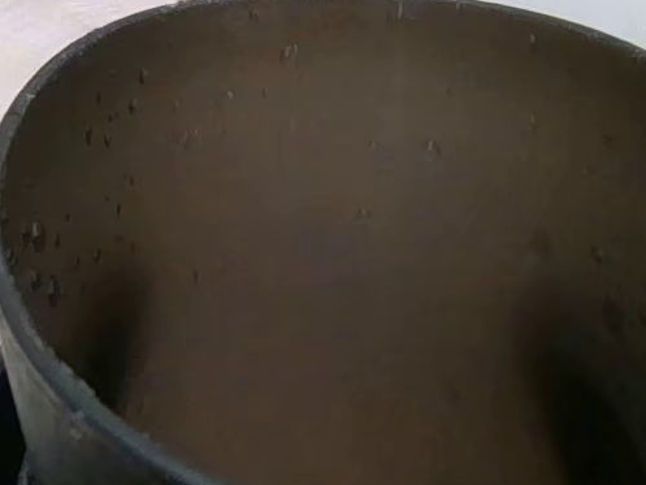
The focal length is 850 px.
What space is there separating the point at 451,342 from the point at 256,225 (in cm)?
3.4

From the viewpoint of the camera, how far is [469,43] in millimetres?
115

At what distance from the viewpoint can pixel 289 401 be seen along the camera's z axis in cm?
13.4

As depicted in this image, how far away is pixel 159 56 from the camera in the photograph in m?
0.102

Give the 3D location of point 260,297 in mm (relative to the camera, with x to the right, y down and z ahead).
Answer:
(-10, 8, 126)

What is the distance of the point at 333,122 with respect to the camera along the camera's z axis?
0.392ft

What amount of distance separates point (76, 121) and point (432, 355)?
64mm

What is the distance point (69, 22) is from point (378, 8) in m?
0.339

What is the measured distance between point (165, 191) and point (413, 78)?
3.7 cm

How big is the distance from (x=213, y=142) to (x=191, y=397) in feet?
0.134

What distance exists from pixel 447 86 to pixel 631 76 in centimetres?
2.3

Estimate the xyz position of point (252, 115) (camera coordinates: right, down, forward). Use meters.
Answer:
(-0.010, -0.017, 0.115)

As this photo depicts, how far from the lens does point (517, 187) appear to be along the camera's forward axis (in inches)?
4.60

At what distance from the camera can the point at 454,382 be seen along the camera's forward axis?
0.129 m

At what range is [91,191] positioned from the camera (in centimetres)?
9.9

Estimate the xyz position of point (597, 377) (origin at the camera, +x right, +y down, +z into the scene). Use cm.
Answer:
(3.5, 1.8, 11.1)

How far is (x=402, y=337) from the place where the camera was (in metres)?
0.130

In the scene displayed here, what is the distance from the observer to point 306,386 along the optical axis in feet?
0.440
